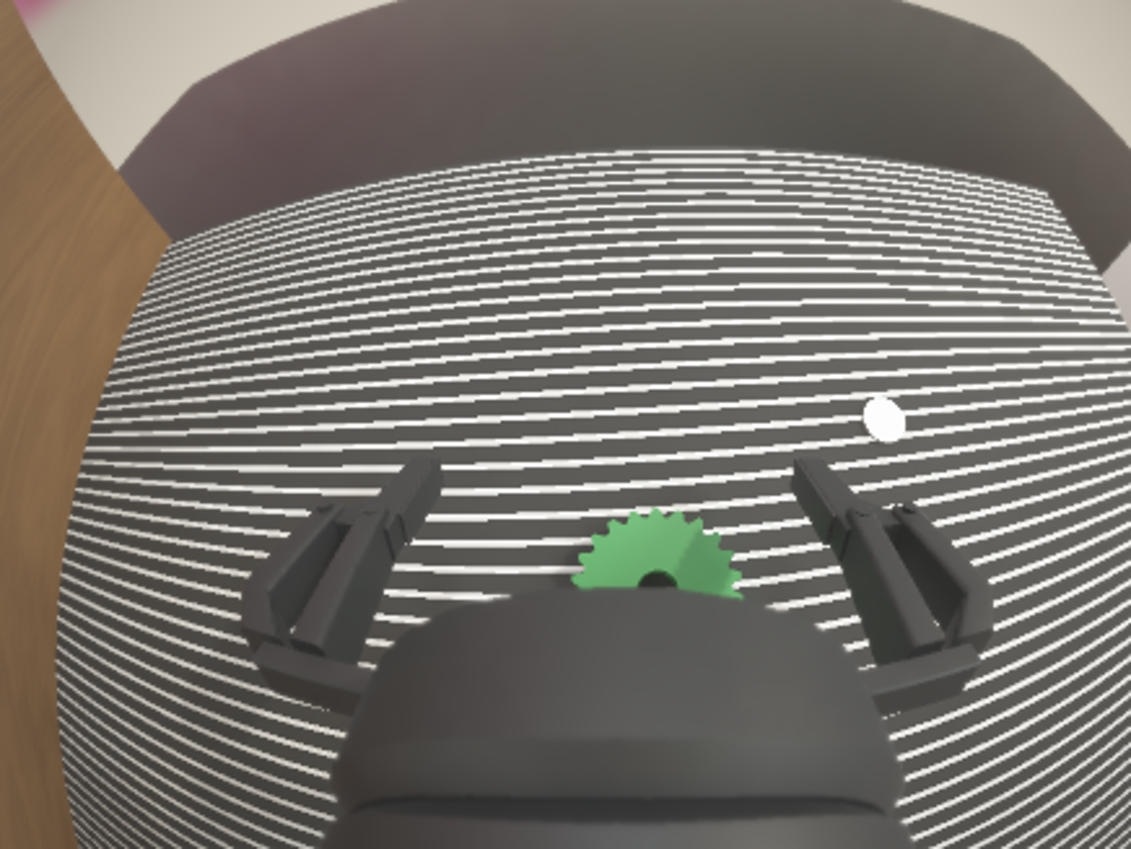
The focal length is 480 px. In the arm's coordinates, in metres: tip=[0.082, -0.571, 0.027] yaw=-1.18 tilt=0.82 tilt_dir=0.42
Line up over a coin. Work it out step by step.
Coin: pixel (883, 421)
Where the gripper would land if lowered vertically: (620, 505)
Offset right in the picture ≈ 0.112 m
Offset up in the picture ≈ 0.032 m
Picture right, in the arm's axes = (cos(yaw), sin(yaw)) = (cos(-1.18), sin(-1.18)) = (0.381, -0.925)
Picture up, in the arm's axes = (-sin(yaw), cos(yaw)) = (0.925, 0.381)
Move = offset right × picture right + offset up × picture up = 0.112 × (0.381, -0.925) + 0.032 × (0.925, 0.381) = (0.072, -0.091) m
Goal = tip + move = (0.082, -0.571) + (0.072, -0.091) = (0.154, -0.662) m
Length of the move = √(0.072² + (-0.091)²) = 0.116 m
Lined up to begin with (within 0.02 m)? 0.116 ≥ 0.02, so no
